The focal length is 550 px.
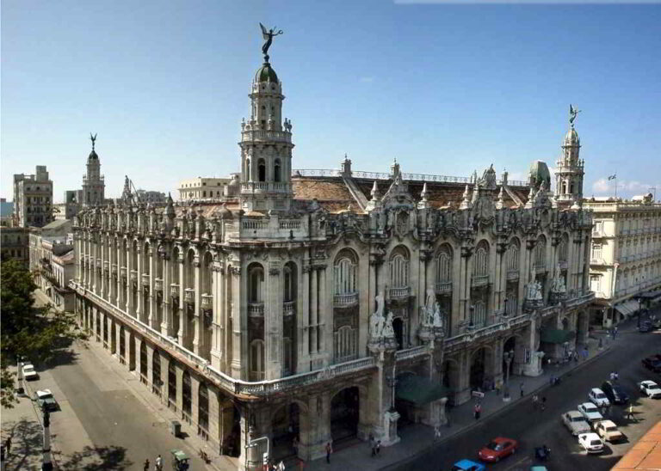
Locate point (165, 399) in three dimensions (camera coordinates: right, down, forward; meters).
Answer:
(-17.30, 17.21, 57.41)

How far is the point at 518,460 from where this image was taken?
45938mm

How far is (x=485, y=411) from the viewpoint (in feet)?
185

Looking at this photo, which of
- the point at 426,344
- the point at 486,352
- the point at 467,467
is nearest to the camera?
the point at 467,467

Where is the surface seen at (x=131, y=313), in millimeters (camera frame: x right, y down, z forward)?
(-24926, 9744, 68438)

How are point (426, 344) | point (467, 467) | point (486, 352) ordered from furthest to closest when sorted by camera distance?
point (486, 352) > point (426, 344) > point (467, 467)

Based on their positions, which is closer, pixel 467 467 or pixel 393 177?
pixel 467 467

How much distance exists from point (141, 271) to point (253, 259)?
26311 millimetres

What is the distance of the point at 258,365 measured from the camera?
4466cm

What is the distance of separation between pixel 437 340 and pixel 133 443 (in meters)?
29.9

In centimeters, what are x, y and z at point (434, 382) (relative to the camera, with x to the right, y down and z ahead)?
(1015, 1436, 5353)

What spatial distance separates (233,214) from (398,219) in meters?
17.0

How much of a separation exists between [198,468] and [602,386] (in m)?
44.8

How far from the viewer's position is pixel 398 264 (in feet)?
176

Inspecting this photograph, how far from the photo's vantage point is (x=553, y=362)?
72.7 metres

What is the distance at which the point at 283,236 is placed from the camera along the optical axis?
1743 inches

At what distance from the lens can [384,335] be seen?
49.5 m

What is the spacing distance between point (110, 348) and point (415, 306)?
45.2 metres

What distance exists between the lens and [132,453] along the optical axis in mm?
47250

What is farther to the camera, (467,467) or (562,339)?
(562,339)

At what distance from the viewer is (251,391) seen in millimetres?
42250

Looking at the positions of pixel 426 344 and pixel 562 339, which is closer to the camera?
pixel 426 344

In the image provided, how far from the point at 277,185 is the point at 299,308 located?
427 inches
